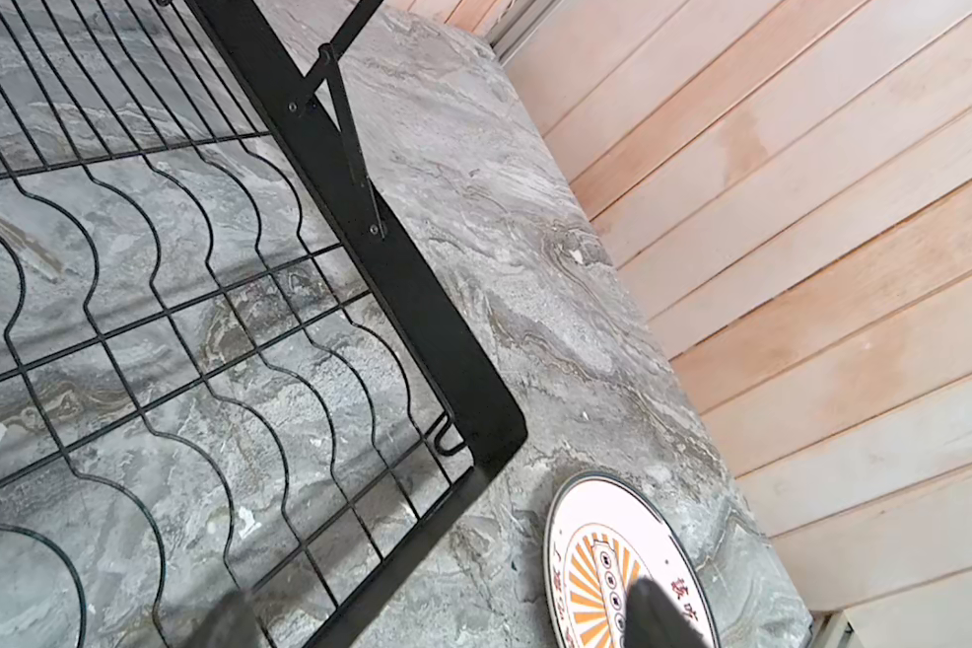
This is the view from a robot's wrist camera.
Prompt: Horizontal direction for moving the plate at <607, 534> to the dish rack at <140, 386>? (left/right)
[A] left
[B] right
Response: A

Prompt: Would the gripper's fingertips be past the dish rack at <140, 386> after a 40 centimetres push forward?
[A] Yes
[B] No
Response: A

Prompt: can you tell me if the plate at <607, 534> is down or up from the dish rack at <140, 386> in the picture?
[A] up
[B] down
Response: B

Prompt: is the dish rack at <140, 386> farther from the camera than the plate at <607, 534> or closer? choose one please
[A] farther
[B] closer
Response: B

